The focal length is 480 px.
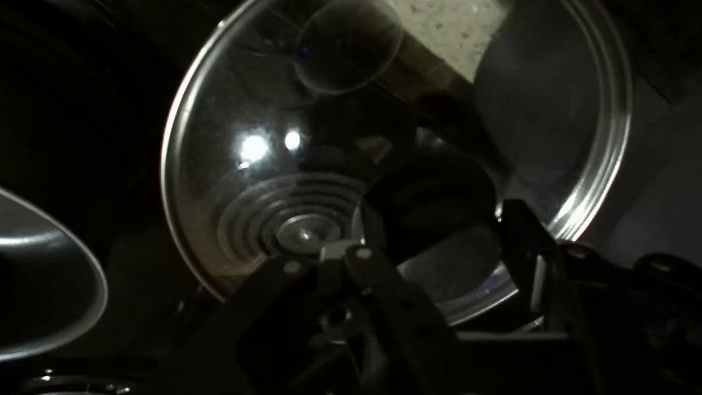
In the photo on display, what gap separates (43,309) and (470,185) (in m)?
0.294

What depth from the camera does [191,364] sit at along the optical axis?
87mm

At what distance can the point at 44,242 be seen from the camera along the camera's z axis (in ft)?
1.107

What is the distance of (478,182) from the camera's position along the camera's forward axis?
159 mm

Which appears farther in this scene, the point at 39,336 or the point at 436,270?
the point at 39,336

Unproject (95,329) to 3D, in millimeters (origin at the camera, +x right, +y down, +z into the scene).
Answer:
(-254, 131, 484)

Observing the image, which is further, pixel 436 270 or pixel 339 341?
pixel 436 270

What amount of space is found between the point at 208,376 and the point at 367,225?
2.92 inches

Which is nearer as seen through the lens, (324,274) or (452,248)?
(324,274)

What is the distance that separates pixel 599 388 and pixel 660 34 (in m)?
0.180

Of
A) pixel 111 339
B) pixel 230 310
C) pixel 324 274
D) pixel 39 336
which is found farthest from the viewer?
pixel 111 339

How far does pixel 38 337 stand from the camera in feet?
0.985

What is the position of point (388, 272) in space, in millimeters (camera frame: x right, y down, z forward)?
(9, 18, 116)

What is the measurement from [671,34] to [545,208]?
88 mm

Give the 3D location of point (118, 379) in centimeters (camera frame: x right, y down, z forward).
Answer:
(-26.8, 21.1, 56.3)

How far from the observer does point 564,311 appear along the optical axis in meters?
0.111

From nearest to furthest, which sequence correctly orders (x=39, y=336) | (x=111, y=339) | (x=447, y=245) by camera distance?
(x=447, y=245), (x=39, y=336), (x=111, y=339)

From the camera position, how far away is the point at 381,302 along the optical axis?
0.320ft

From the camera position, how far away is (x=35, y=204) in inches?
8.49

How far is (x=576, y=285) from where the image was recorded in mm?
105

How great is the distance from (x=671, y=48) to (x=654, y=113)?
0.032 metres

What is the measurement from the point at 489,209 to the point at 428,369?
9.2cm

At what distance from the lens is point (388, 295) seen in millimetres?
100
